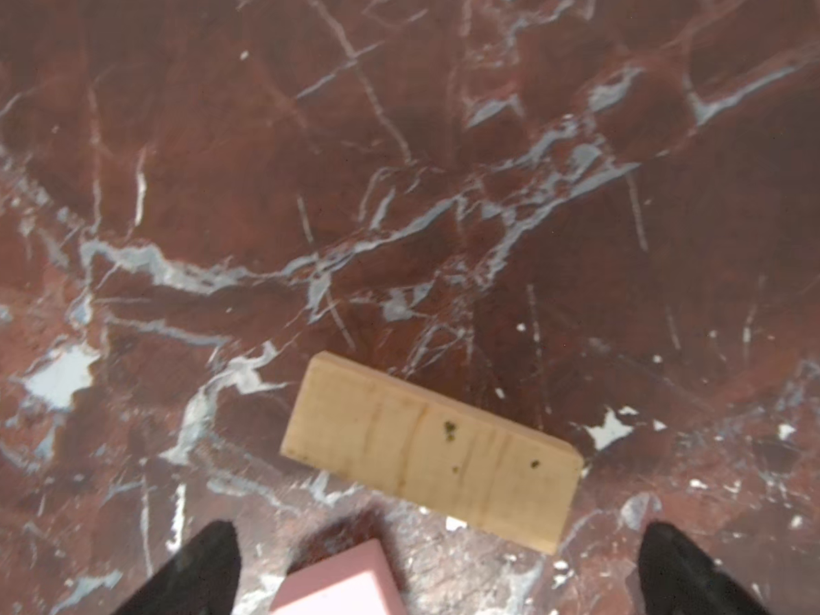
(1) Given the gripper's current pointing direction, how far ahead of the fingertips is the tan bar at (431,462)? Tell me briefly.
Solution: 2.6 cm.
